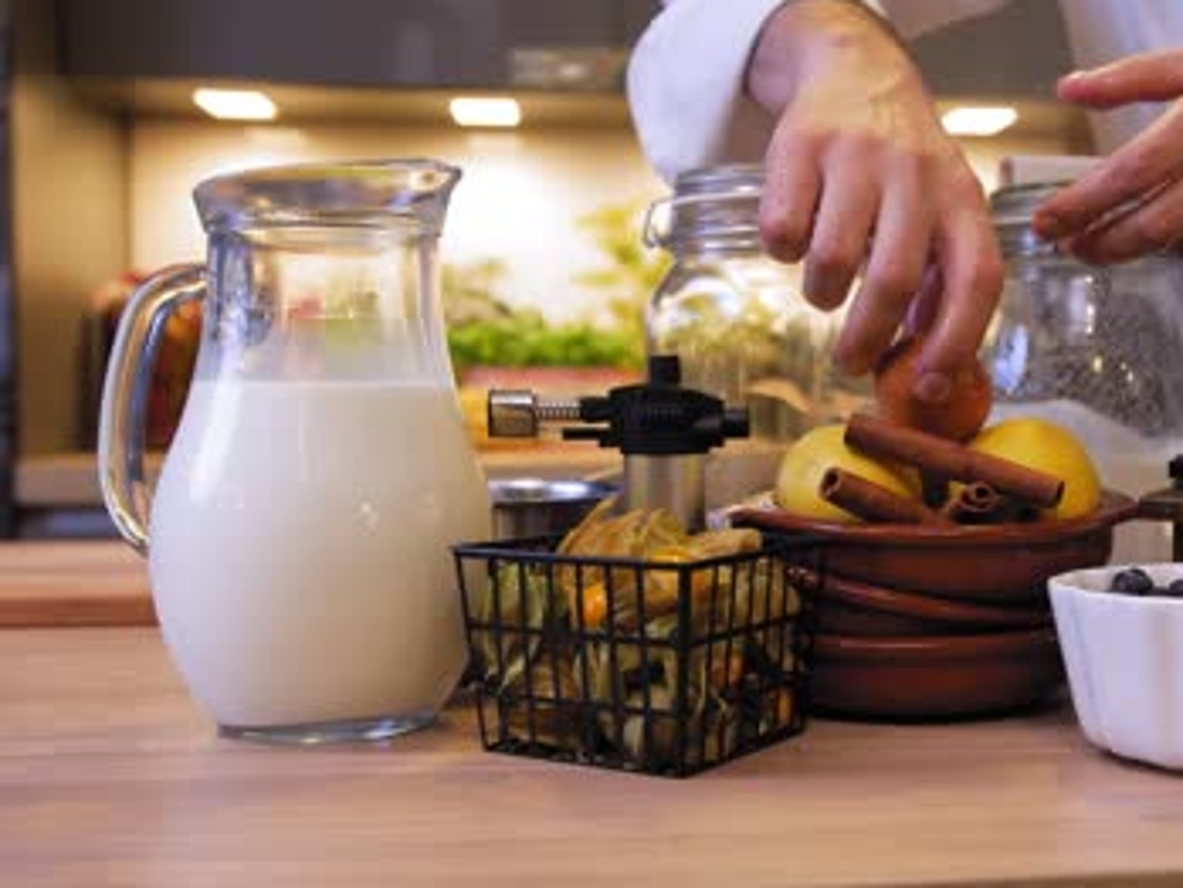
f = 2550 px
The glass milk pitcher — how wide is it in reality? Close to 5.3 inches.
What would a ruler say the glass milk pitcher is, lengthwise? It's 8.1 inches long.
